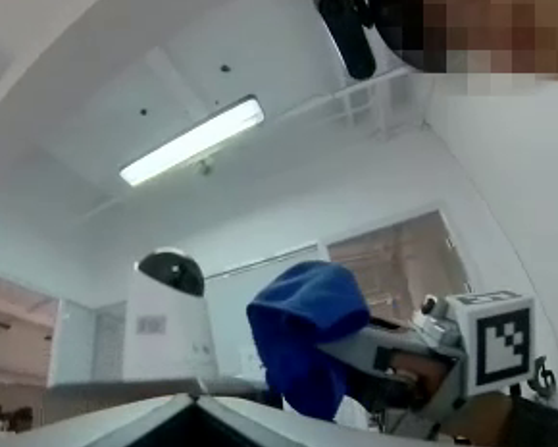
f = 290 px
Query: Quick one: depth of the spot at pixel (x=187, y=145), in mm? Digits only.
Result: 2138
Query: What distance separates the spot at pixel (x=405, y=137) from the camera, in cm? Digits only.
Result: 283.4
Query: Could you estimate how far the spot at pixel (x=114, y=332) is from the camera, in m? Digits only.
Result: 2.802
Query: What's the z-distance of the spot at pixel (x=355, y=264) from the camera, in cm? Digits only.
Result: 264.2
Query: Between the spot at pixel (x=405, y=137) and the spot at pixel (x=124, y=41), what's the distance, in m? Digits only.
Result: 2.643
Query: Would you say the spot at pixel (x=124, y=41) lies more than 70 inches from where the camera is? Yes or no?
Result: No
